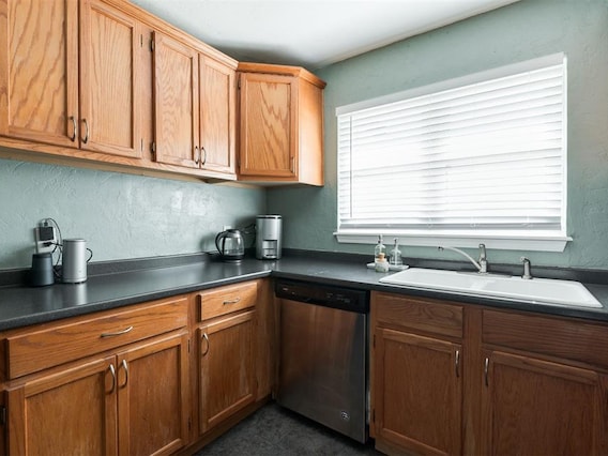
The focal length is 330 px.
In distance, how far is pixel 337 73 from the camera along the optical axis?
253cm

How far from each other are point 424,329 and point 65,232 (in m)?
1.92

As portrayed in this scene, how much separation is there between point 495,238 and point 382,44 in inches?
59.0

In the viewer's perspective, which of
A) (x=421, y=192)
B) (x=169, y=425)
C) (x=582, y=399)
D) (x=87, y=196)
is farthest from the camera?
(x=421, y=192)

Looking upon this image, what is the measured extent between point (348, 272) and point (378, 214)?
58 centimetres

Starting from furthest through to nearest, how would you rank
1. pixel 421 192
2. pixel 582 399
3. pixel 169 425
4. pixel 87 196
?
pixel 421 192 → pixel 87 196 → pixel 169 425 → pixel 582 399

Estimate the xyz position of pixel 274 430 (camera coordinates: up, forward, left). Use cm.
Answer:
(-119, 191, 17)

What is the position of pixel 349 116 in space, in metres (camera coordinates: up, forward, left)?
(0.86, 2.50, -0.35)

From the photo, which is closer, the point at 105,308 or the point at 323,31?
the point at 105,308

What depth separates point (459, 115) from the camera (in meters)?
2.01

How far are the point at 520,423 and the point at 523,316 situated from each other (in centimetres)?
44

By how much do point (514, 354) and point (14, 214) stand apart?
2357 mm

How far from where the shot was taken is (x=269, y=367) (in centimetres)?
210

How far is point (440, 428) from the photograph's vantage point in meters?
1.51

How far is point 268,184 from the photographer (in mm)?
2650

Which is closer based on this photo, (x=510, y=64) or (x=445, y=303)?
(x=445, y=303)

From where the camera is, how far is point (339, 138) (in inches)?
101

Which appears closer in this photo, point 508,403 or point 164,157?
point 508,403

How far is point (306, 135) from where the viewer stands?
8.07 feet

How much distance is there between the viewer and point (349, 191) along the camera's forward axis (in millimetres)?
2530

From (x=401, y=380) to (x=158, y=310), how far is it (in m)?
1.21

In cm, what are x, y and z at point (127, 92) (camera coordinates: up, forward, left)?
(70, 170, 91)

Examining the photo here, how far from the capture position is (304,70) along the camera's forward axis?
2.38m
